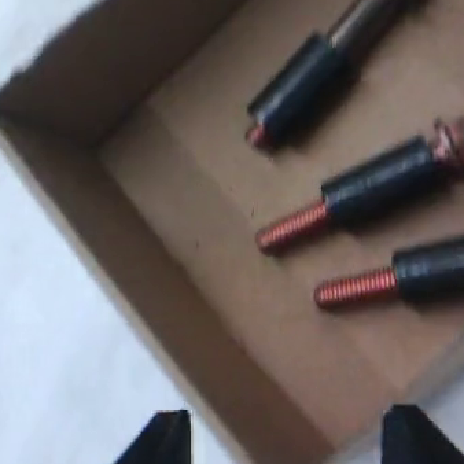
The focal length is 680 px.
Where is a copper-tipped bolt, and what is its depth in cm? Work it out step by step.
Location: (418, 168)
Edges: (355, 167), (381, 215)
Apparent size = √((381 − 355)² + (215 − 167)²) = 55 px
Real size ≈ 1.7 cm
Distance from the camera = focal length × real size / apparent size = 680 × 1.7 / 55 = 21.0 cm
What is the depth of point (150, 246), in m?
0.221
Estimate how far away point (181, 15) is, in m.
0.228
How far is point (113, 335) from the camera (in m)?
0.240
